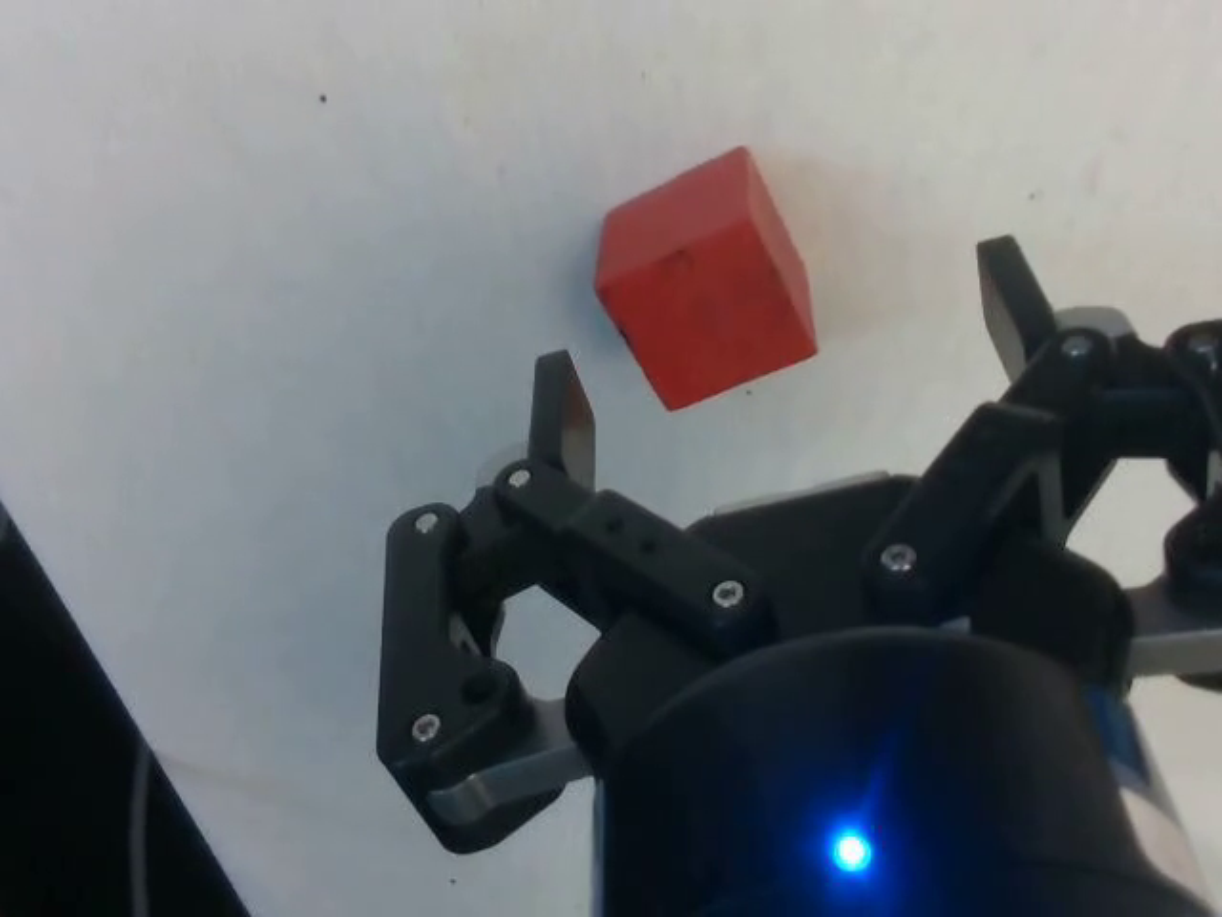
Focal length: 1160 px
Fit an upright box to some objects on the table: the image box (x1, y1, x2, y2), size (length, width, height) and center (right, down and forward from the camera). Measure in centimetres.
- red cube: [596, 147, 817, 411], [5.0, 4.8, 5.3], [3.0, -5.6, 34.4] cm

